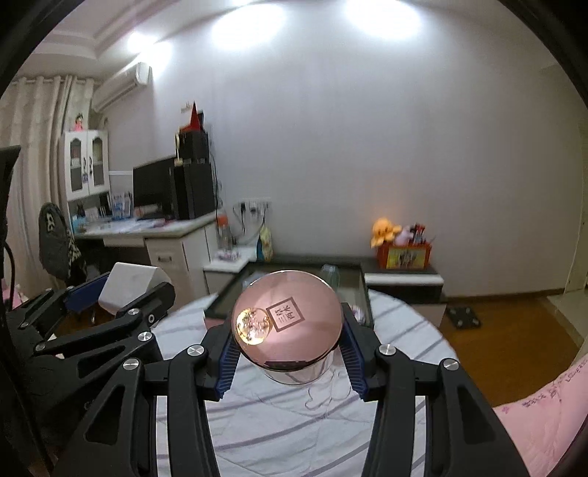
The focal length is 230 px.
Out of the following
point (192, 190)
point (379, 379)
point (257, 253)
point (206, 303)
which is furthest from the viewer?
point (257, 253)

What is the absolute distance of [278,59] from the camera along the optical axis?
113.7cm

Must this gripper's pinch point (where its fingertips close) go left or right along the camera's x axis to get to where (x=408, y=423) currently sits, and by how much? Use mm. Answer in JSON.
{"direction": "right", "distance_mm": 30}

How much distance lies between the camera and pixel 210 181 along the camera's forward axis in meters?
1.416

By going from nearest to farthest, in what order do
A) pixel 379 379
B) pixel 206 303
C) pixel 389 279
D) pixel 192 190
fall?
1. pixel 379 379
2. pixel 206 303
3. pixel 389 279
4. pixel 192 190

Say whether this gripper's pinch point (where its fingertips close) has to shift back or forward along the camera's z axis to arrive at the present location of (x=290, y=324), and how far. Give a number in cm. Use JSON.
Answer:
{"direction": "back", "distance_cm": 4.5}

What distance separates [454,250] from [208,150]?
1865 mm

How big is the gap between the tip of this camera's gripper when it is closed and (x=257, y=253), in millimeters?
1318

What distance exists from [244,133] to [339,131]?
62.6cm

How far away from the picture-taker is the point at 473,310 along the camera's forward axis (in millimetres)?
1290

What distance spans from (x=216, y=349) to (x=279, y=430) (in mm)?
210

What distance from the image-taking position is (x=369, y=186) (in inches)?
52.04

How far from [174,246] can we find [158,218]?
20.34 inches

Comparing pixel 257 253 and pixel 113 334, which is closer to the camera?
pixel 113 334

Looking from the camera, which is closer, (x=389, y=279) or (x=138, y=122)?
(x=389, y=279)

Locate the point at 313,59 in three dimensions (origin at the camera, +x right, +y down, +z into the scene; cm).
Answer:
(15.9, -127.5, 109.8)

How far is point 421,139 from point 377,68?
56.7 cm

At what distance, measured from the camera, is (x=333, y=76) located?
1.122 meters

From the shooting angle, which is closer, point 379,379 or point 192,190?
point 379,379

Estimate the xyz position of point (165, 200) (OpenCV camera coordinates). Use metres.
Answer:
(-0.916, -0.377, 1.464)

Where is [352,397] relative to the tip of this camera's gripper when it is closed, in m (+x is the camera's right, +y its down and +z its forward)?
(0.080, 0.150, 0.109)

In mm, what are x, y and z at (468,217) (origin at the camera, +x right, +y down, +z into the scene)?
(1261, -241, 1221)

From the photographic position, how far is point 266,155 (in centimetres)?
138.5

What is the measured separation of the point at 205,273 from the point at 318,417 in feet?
4.094

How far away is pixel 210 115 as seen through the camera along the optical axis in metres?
1.353

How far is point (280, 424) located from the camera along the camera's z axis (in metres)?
0.208

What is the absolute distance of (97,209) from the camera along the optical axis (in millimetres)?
1682
